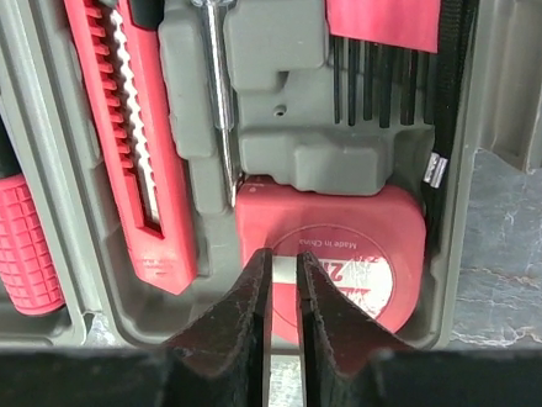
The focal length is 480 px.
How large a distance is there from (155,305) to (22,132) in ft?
0.253

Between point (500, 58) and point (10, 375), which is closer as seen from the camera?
point (10, 375)

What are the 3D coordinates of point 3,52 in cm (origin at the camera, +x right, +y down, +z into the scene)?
(-7.4, -4.2, 13.6)

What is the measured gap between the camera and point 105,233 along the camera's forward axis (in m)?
0.162

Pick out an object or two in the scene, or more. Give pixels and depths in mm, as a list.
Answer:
- round red tape measure (359, 252): 148 mm
- red knife (125, 93): 143 mm

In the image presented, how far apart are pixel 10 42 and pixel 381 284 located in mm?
129

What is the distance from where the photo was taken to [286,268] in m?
0.152

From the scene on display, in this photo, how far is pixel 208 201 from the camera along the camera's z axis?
162 millimetres

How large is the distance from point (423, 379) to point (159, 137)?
12.5cm

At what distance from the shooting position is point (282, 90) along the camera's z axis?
0.461 feet

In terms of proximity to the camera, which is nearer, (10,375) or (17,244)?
(10,375)

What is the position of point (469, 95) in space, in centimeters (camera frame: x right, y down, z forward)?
(5.3, -2.9, 12.7)

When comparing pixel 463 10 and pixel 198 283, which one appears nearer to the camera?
pixel 463 10

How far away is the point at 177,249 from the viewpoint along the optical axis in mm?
166

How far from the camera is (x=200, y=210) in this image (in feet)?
0.540

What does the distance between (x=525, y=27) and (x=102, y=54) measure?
0.113 m

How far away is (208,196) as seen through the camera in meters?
0.160

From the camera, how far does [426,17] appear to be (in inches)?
4.84
